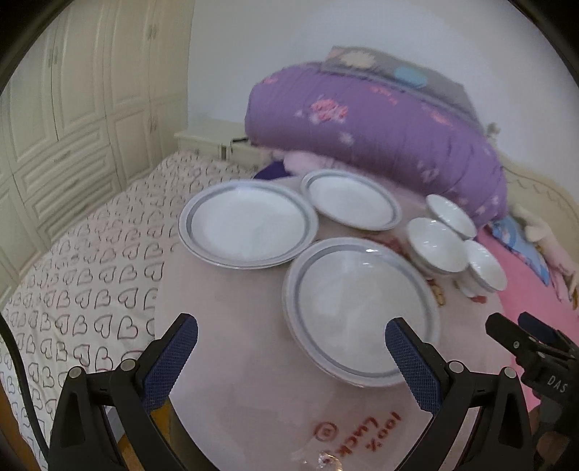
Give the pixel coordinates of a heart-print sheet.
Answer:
[83, 290]

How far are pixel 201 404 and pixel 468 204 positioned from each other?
2.354 ft

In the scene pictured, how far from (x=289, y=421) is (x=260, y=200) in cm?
35.9

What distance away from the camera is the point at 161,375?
0.232 feet

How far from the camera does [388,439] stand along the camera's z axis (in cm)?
18.5

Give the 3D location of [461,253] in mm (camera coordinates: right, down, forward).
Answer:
(326, 3, 353)

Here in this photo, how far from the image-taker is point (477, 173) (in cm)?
45.3

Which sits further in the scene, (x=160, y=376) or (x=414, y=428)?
(x=414, y=428)

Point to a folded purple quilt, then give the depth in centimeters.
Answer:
(380, 120), 49.0 centimeters

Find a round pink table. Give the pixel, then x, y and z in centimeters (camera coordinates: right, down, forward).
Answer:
[253, 380], at (-4.0, 14.2, 22.9)

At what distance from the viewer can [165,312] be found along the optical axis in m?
0.266

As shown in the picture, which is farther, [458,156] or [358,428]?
[458,156]

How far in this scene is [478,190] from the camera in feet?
1.517

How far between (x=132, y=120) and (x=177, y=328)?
1.903 meters

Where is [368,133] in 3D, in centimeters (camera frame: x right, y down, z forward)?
(19.5, -29.1, 49.9)

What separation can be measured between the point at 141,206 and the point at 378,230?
1.165 meters

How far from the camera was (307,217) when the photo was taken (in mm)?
397

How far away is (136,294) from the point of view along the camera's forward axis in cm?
75.1

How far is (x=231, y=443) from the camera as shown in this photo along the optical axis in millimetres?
172

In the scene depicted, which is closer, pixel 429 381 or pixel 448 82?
pixel 429 381
